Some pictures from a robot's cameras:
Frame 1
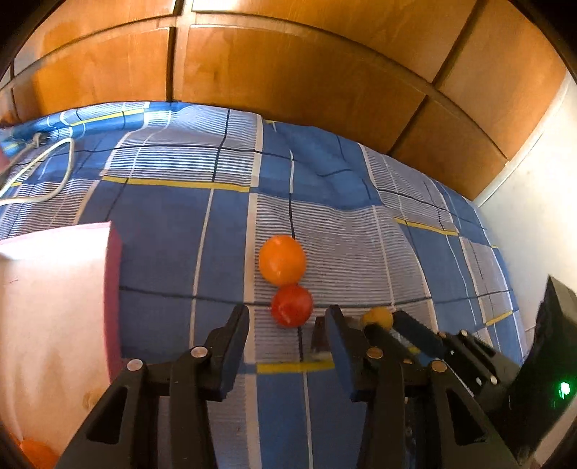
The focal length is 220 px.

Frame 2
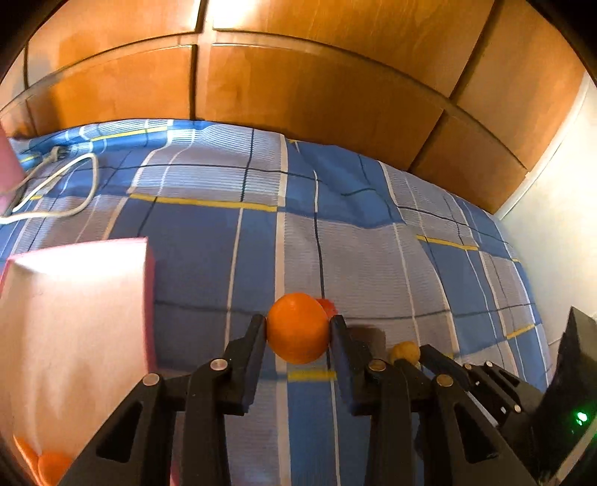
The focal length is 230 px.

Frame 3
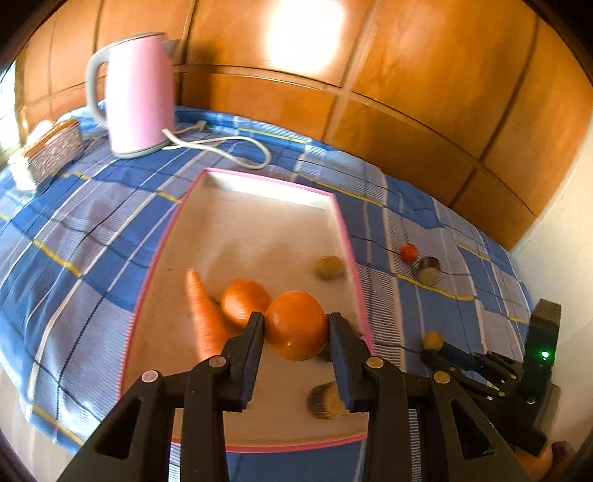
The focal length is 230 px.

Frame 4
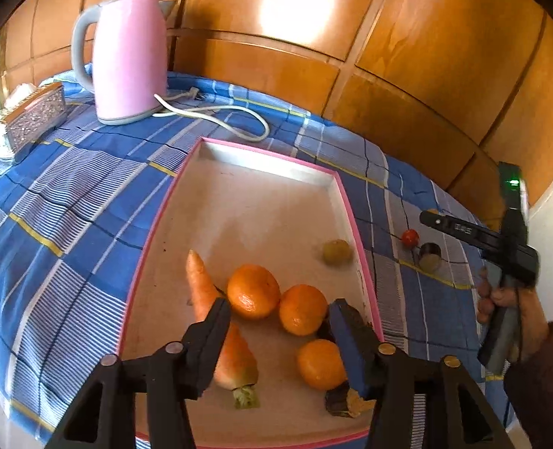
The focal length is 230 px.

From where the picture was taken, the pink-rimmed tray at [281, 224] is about 24.6cm away.
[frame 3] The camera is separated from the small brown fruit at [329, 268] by 23.5cm.
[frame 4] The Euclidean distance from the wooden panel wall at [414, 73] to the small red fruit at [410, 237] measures 35.2cm.
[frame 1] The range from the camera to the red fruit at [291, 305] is 14.5cm.
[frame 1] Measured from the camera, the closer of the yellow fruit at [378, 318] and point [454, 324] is the yellow fruit at [378, 318].
